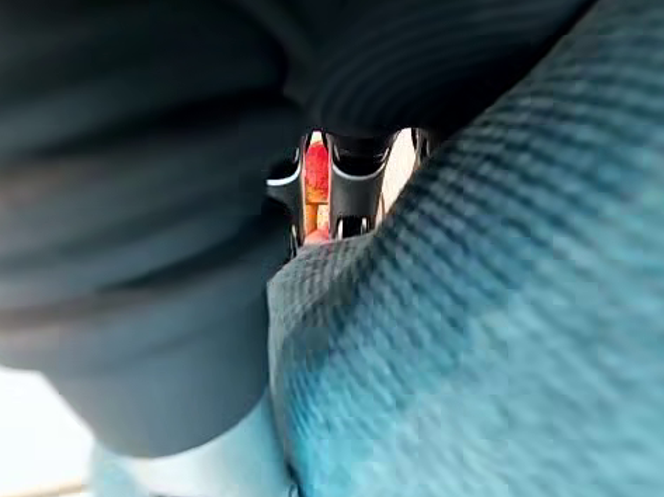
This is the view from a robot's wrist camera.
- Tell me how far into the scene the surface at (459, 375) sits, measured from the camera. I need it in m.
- around 0.060 m
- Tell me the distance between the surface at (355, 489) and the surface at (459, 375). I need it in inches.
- around 1.2 in
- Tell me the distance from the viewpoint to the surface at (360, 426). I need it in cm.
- around 7.1 cm
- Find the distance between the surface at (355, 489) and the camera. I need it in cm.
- around 7.1 cm
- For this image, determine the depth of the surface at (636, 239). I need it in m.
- around 0.048 m
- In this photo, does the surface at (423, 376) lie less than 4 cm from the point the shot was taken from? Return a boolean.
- false
